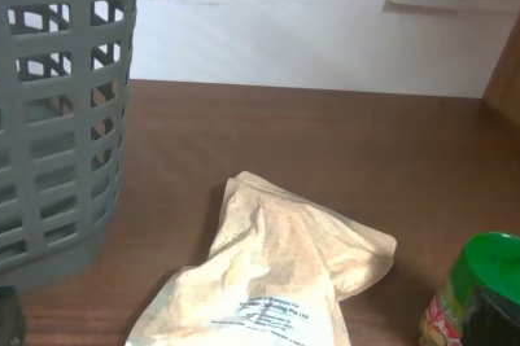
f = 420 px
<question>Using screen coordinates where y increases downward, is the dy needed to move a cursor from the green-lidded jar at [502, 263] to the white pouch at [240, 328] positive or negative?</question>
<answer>Positive</answer>
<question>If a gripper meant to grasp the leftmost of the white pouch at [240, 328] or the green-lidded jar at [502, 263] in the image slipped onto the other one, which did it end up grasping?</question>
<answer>The green-lidded jar</answer>
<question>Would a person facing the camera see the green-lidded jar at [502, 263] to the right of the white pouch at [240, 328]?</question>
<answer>No</answer>
